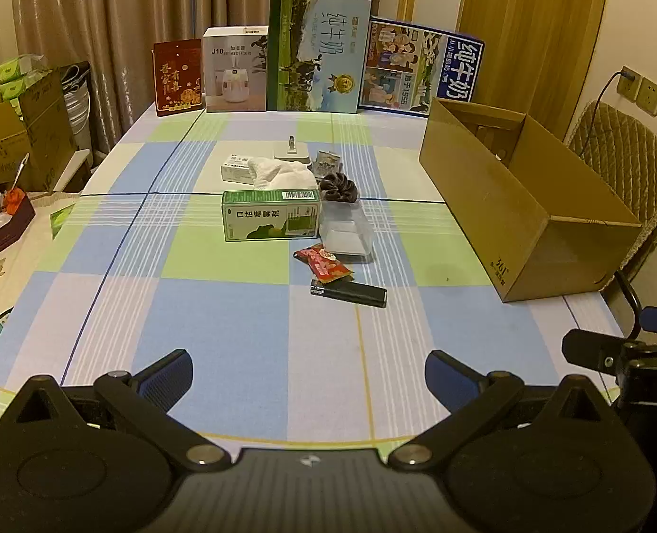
farther one between the green box at 271,215 and the spot at pixel 265,367 ... the green box at 271,215
farther one between the dark scrunchie at 338,187 and the red snack packet at 328,263 ... the dark scrunchie
farther one between the white cloth at 281,173 and the spot at pixel 209,289 ... the white cloth at 281,173
farther one between the white charger at 290,150 and the spot at pixel 101,81 ... the spot at pixel 101,81
farther one between the spot at pixel 183,216 and the black lighter at 347,294 ... the spot at pixel 183,216
